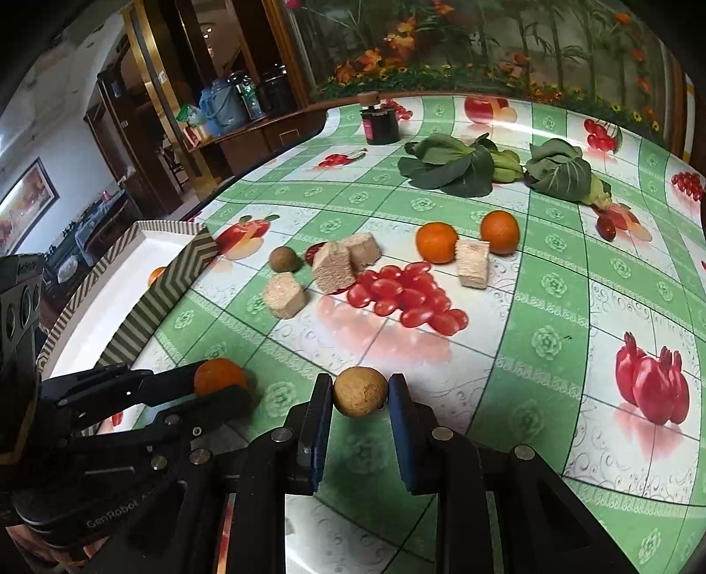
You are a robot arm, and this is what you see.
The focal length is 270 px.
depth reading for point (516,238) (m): 0.159
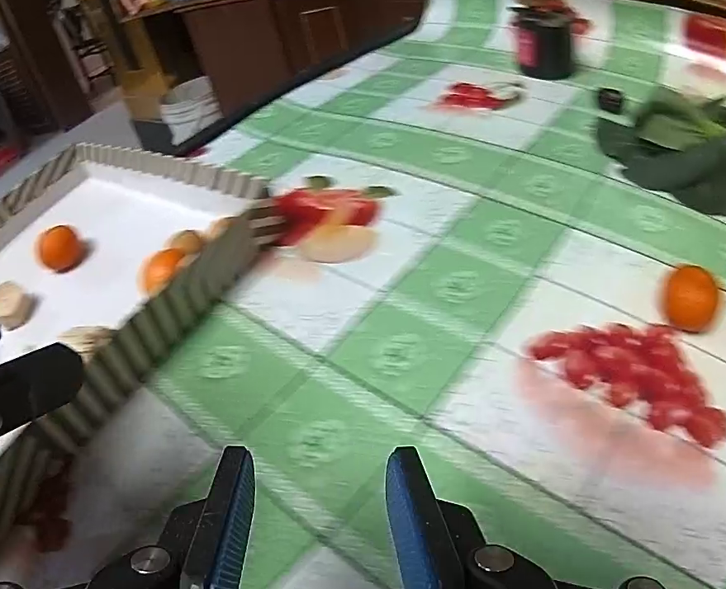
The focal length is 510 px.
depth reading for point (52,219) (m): 0.351
